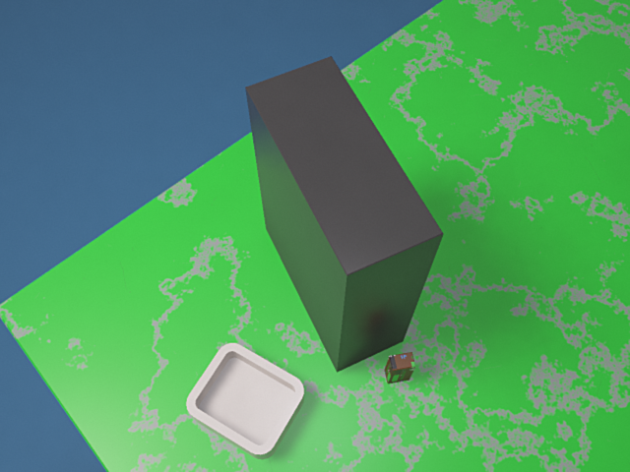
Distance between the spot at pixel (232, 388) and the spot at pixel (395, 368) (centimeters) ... 16.8
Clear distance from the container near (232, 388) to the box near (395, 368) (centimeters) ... 8.7
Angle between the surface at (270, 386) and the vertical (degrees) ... 90
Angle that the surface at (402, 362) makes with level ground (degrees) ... 1
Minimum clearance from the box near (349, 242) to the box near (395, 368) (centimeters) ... 1.9
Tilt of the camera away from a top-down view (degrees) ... 27
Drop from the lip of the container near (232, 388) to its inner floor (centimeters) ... 2.2
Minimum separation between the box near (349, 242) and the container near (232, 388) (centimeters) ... 4.0
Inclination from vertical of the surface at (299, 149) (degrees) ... 90
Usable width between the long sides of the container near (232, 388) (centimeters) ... 6.6
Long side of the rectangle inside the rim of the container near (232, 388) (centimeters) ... 8.1
